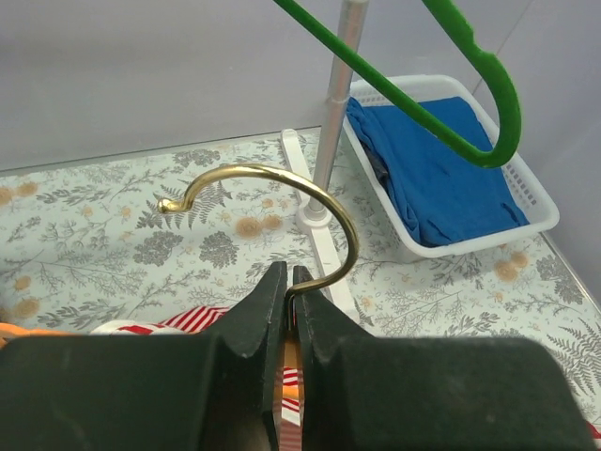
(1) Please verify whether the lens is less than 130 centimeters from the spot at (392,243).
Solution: yes
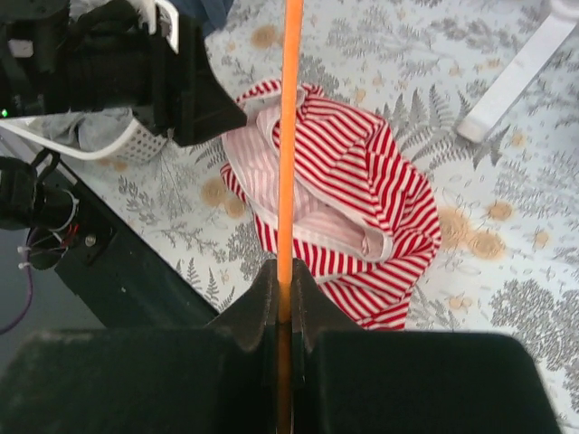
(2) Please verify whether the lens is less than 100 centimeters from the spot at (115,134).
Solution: yes
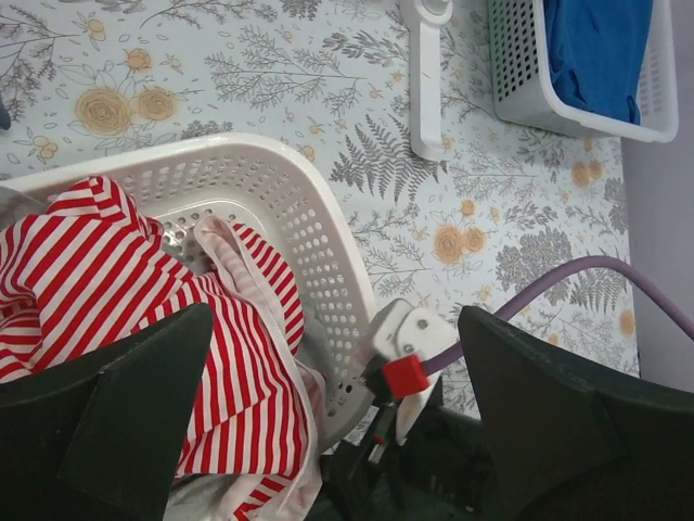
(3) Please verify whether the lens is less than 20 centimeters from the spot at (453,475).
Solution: no
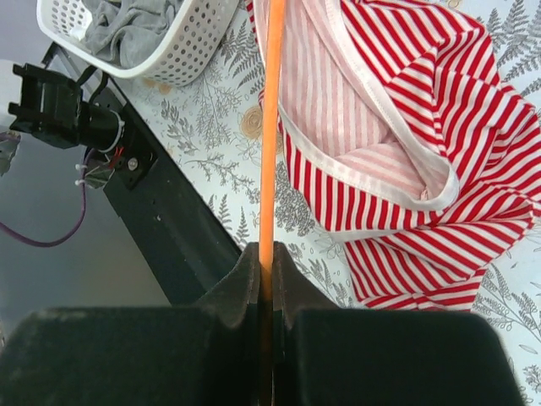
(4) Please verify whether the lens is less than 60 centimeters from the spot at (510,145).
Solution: yes
